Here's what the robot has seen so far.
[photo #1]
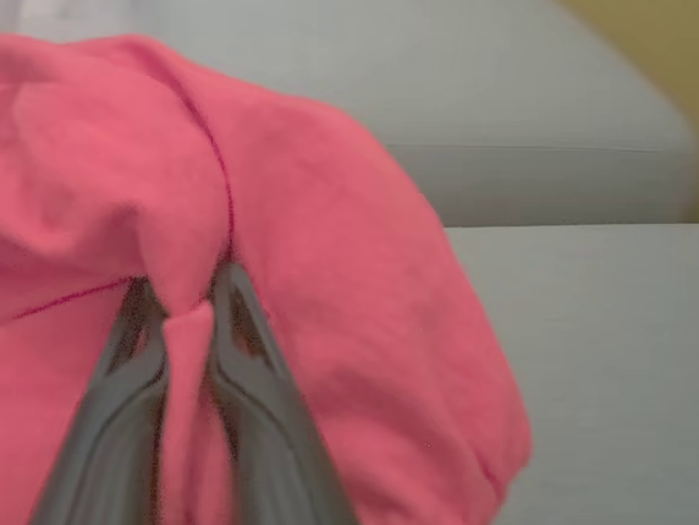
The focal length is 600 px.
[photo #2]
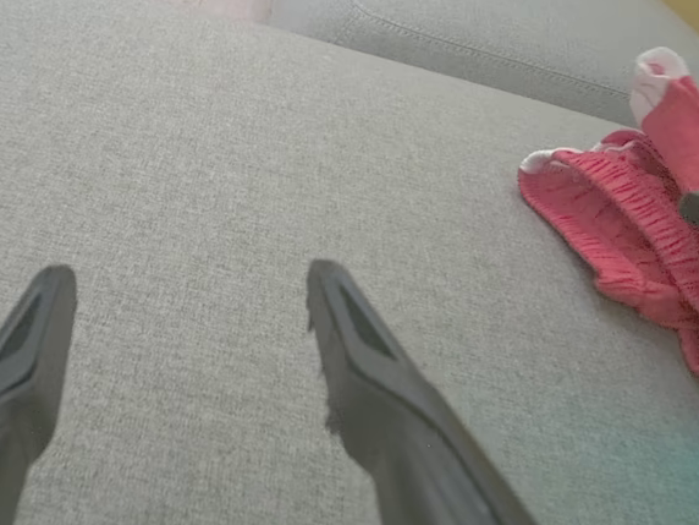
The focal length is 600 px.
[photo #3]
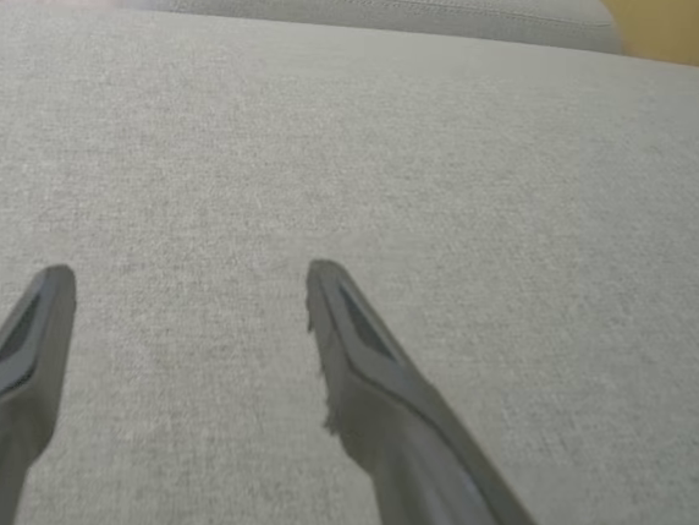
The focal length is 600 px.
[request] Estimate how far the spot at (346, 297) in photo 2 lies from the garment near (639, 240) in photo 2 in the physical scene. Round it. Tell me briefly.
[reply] Around 23 cm.
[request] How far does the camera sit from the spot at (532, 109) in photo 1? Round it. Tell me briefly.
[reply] About 67 cm.
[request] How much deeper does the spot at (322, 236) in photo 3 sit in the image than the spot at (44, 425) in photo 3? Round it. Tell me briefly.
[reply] About 16 cm further away.
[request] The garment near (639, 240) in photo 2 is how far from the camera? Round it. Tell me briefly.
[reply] Looks like 29 cm.
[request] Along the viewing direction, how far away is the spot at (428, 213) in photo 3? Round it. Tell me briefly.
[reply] Close to 27 cm.
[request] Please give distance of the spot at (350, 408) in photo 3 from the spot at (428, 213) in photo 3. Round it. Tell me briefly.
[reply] 19 cm or so.
